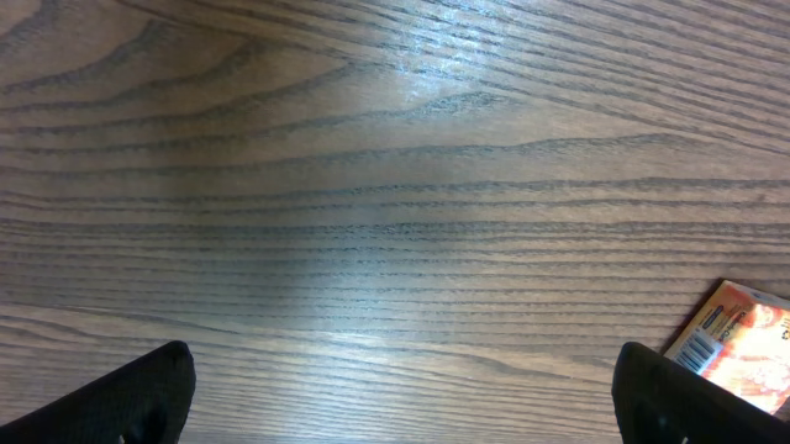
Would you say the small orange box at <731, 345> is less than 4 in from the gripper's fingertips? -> no
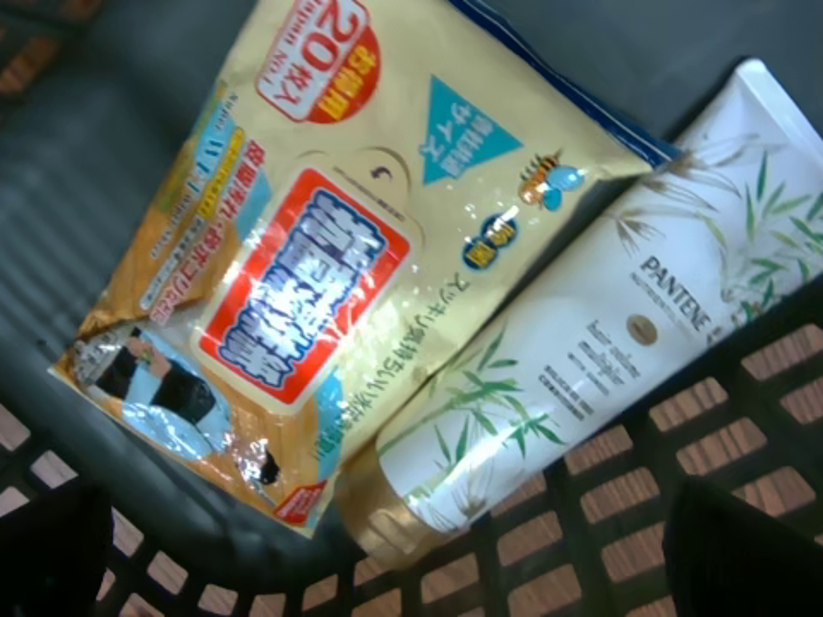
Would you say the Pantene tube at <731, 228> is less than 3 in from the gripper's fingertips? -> no
